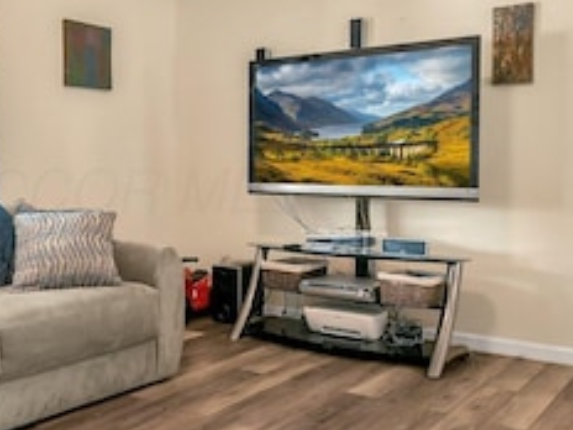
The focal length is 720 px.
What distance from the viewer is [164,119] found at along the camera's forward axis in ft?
16.6

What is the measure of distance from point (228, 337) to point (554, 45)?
2.32 m

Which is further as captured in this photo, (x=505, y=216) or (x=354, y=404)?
(x=505, y=216)

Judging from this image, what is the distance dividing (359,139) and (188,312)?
5.20 feet

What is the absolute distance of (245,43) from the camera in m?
4.86

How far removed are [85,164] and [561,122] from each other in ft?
8.68

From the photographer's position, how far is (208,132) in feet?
16.5

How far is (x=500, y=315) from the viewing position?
13.6 feet

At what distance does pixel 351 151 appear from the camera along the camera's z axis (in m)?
4.19

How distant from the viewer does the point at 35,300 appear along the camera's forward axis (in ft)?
9.09

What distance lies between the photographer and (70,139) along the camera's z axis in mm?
4268

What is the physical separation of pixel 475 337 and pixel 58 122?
2658 millimetres

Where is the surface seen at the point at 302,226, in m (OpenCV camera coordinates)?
(0.07, 0.07, 4.70)

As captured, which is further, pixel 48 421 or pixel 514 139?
pixel 514 139

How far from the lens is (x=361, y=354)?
3.93 m

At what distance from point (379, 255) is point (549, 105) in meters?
1.15

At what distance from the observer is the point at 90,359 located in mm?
2914

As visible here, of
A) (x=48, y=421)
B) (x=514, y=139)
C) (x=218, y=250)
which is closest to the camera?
(x=48, y=421)

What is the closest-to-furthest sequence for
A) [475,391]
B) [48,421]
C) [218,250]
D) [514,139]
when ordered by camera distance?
[48,421] → [475,391] → [514,139] → [218,250]

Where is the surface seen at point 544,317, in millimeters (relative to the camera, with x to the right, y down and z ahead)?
(1269, 516, 4056)

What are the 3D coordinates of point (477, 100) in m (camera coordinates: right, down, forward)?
(0.90, -0.57, 3.80)

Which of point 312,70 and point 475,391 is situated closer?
point 475,391

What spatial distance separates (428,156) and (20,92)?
226cm
